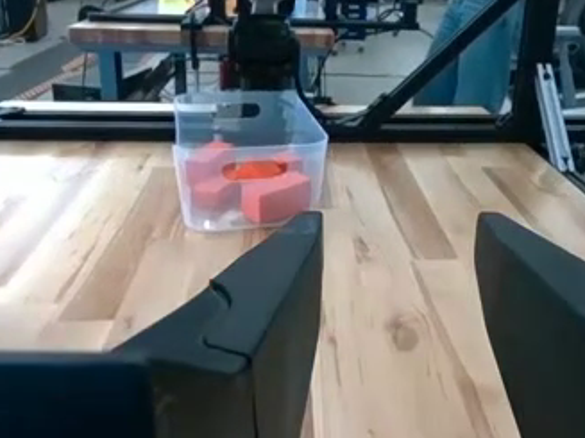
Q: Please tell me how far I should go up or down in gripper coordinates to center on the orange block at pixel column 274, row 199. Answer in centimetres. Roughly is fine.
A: down by 18 centimetres
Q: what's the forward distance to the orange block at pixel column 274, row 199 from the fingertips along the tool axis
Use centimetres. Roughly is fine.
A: around 39 centimetres
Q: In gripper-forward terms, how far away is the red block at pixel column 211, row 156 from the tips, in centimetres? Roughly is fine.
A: around 38 centimetres
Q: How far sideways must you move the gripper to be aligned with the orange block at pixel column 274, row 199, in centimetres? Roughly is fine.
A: left by 9 centimetres
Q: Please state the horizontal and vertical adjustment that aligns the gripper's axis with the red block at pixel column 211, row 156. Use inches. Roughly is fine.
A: left by 6 inches and down by 5 inches
